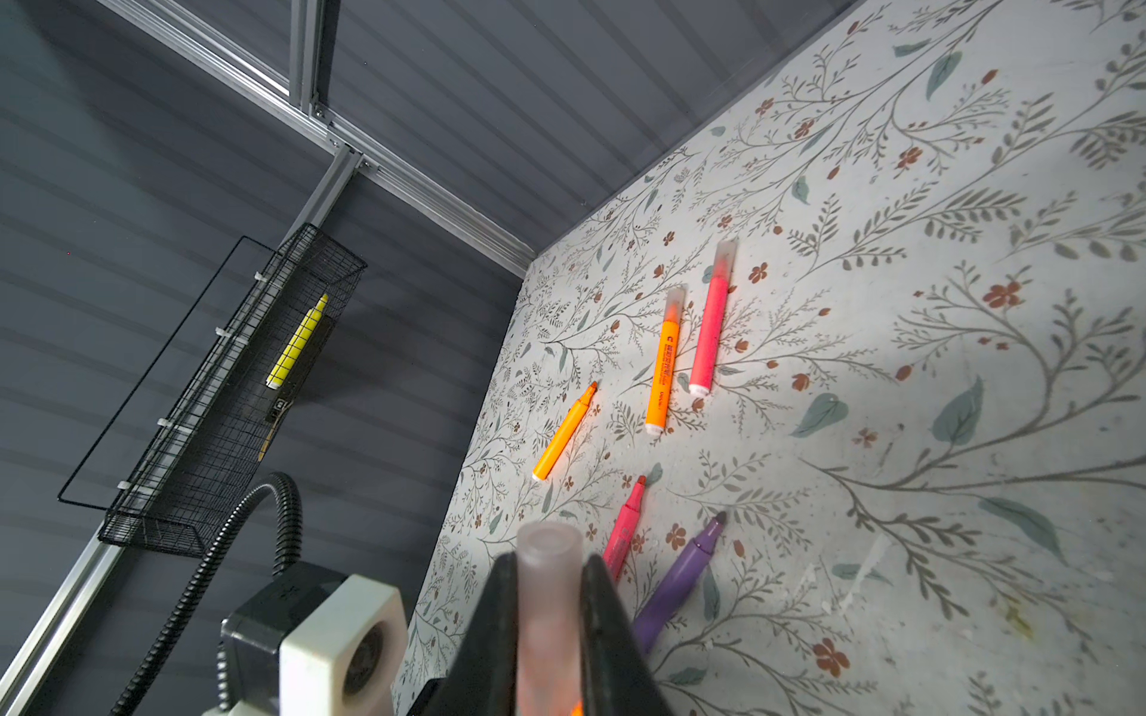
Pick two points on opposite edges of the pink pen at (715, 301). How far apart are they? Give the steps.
Real size ≈ 13.5 cm
Edges: (698, 397), (726, 241)
Size in pixels = √((726 - 698)² + (397 - 241)²) = 158 px
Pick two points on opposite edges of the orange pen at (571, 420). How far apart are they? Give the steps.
Real size ≈ 12.0 cm
Edges: (537, 479), (595, 381)
Size in pixels = √((595 - 537)² + (479 - 381)²) = 114 px
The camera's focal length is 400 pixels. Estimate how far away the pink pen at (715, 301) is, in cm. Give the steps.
Distance = focal length × real size / size in pixels = 400 × 13.5 / 158 = 34.2 cm
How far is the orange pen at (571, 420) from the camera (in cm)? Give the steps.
Distance = focal length × real size / size in pixels = 400 × 12.0 / 114 = 42.1 cm
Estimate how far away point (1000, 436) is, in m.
0.17
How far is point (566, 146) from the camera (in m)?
0.62
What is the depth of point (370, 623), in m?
0.13
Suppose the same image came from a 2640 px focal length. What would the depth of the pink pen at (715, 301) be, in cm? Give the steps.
Distance = focal length × real size / size in pixels = 2640 × 13.5 / 158 = 225.6 cm
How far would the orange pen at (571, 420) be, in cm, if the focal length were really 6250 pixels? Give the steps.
Distance = focal length × real size / size in pixels = 6250 × 12.0 / 114 = 657.9 cm
